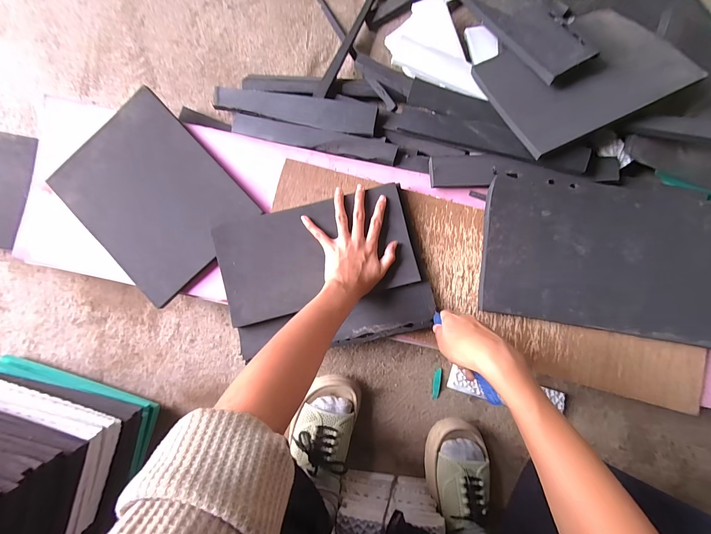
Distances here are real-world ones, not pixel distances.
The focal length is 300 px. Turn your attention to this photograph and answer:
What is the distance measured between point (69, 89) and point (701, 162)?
1102 millimetres

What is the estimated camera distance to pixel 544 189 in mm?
457

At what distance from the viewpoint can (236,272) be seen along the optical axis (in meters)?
0.45

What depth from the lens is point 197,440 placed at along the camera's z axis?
0.584ft

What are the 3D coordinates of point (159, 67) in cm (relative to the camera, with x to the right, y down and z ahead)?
(-36.4, -36.9, 55.8)

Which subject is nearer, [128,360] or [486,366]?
[486,366]

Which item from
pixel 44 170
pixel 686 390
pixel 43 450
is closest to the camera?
pixel 43 450

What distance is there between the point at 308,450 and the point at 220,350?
0.759ft

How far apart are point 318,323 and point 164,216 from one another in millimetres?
353

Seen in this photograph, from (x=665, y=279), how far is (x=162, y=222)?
0.78m

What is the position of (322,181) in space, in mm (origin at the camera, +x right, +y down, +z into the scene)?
(-54, -137, 484)

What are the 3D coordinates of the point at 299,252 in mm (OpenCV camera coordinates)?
(-83, -22, 446)

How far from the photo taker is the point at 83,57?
0.57 meters

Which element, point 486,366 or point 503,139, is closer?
point 486,366

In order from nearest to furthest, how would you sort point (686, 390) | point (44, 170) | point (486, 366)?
point (486, 366) → point (686, 390) → point (44, 170)

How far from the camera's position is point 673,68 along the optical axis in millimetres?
424

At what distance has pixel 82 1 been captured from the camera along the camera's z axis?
1.873ft

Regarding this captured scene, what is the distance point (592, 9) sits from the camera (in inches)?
18.98

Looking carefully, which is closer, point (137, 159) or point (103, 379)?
point (137, 159)

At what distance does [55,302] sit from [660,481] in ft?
3.66

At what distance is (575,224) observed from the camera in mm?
456

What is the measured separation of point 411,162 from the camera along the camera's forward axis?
494mm

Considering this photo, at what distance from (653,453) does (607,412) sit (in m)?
0.10
